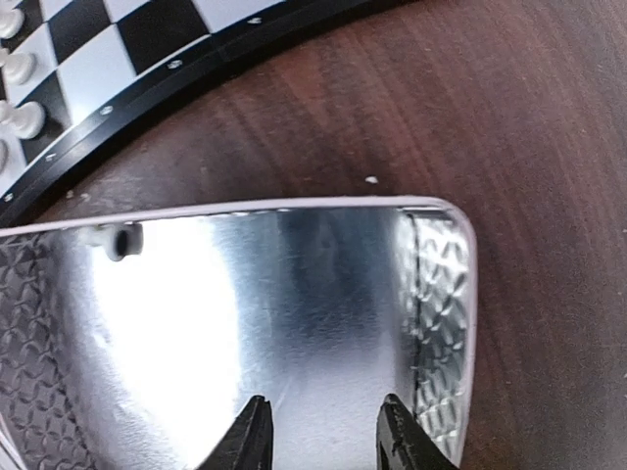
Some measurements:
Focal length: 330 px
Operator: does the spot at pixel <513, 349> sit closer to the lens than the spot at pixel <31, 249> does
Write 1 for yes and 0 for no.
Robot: 0
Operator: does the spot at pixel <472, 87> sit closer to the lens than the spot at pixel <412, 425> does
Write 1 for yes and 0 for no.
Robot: 0
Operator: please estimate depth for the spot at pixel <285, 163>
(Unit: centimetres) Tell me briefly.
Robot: 12.4 cm or so.
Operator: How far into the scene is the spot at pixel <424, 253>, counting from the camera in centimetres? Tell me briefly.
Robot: 12.2 cm or so.
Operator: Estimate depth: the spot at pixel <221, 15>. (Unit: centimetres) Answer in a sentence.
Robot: I'd say 10.2 cm.
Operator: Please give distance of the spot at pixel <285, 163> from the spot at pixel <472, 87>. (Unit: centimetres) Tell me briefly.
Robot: Around 8.9 cm.
